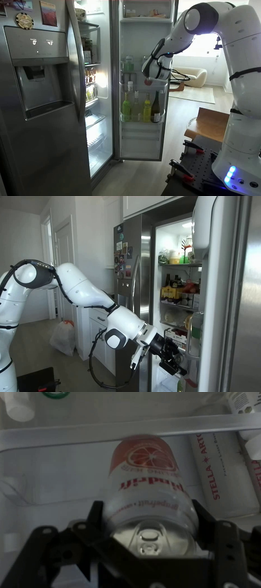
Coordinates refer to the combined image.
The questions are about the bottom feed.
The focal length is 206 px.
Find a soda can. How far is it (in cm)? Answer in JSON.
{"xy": [149, 493], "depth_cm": 13.3}
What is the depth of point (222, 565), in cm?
8.0
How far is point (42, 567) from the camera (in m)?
0.09
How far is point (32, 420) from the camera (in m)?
0.22
